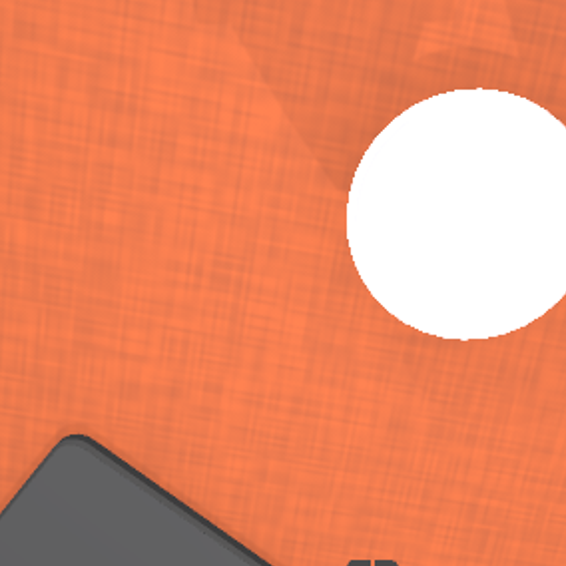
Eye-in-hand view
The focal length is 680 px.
Question: How far apart, point to point, are the bowl at pixel x=471, y=214 and point x=343, y=323? (in m) Reply in plain English.
Answer: Estimated: 0.069 meters.

Question: So how far away from us is the bowl at pixel x=471, y=214 in this picture? (in m) Reply in plain English.
Answer: It's about 0.262 meters away.

Question: Could you estimate how far point x=337, y=469 is from the camera? (in m) Reply in plain English.
Answer: Roughly 0.297 meters from the viewpoint.

Question: Find the distance between point x=106, y=48 and the camera. (in m) Reply in plain English.
Answer: The depth is 0.267 meters.

Question: What is the distance between the camera and point x=28, y=40? (in m) Reply in plain English.
Answer: That's 0.270 meters.

Question: In this picture, how far from the camera is point x=343, y=323? (in m) Reply in plain English.
Answer: 0.282 meters from the camera.

